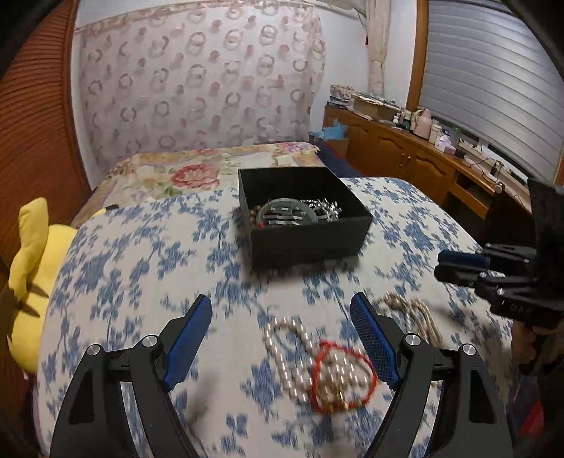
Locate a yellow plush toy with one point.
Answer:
[31, 268]

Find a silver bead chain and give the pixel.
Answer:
(285,356)

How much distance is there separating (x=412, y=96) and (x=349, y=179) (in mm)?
1835

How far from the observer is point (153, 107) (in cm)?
138.8

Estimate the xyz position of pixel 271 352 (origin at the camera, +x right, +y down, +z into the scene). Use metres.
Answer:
(-0.008, 0.091, 0.160)

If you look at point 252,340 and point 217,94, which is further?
point 217,94

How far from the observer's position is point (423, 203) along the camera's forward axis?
380 mm

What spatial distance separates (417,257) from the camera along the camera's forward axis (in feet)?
0.839

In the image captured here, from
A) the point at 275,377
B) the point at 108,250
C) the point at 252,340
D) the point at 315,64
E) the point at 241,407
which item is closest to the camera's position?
the point at 241,407

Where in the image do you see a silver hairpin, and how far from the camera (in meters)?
(324, 208), 0.280 meters

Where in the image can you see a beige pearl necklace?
[412,314]

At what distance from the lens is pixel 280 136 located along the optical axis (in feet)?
6.678

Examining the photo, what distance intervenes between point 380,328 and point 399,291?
16.1 centimetres

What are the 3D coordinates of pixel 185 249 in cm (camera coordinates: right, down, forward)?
(-11.3, 1.1, 23.7)

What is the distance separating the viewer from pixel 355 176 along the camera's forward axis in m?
1.091

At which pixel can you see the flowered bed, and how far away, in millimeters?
(190, 173), 1010 millimeters

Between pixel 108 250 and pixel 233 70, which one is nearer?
pixel 108 250

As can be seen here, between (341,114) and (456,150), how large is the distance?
1.131m

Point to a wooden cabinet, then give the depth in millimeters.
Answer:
(416, 159), 1202 millimeters

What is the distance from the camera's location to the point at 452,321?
18.0 centimetres

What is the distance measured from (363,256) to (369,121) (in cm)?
169.5

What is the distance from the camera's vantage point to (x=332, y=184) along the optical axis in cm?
29.1

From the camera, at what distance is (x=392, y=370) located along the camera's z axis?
0.060 metres
